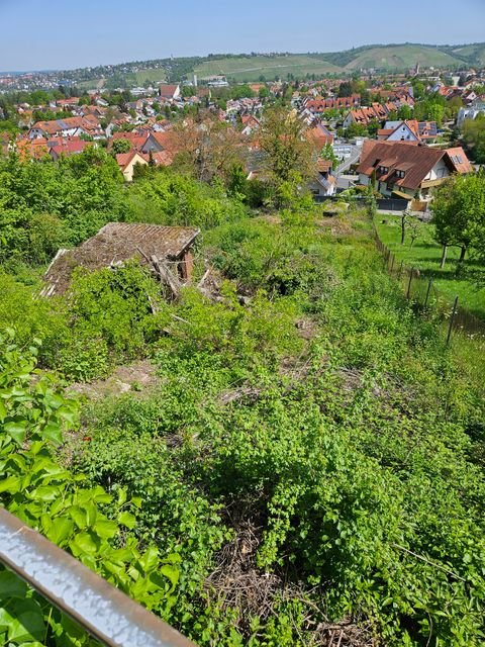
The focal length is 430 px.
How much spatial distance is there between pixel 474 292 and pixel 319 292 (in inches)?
317

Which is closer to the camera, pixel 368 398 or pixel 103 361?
pixel 368 398

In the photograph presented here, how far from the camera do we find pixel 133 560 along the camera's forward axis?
146 cm

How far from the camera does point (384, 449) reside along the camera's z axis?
5.55 m

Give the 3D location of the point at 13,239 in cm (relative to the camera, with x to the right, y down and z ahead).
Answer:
(-806, -297, 1531)

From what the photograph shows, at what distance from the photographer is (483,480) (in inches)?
215

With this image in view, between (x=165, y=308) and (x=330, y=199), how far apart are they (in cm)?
2425

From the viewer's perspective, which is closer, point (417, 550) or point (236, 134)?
point (417, 550)

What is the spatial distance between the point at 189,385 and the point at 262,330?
2.44m

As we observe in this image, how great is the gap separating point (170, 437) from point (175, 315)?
462 centimetres

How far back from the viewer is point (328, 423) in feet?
18.1

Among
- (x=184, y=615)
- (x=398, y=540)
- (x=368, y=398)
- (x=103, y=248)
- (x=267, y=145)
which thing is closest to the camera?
(x=184, y=615)

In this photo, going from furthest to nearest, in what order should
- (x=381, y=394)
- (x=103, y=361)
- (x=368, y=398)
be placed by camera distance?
(x=103, y=361), (x=381, y=394), (x=368, y=398)

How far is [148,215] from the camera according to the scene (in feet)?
60.4

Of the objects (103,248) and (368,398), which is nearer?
(368,398)

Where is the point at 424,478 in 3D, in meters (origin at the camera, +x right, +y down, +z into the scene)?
(2.05, 1.75, 4.90)

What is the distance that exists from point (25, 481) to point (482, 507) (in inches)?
198

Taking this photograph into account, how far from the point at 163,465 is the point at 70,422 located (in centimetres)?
296

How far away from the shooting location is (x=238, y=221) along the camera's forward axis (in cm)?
2067

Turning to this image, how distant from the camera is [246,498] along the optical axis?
4.75m

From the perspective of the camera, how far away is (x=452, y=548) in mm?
4070

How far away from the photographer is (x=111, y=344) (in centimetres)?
962

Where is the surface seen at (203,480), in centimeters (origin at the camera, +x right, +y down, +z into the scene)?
(-44, 177, 489)
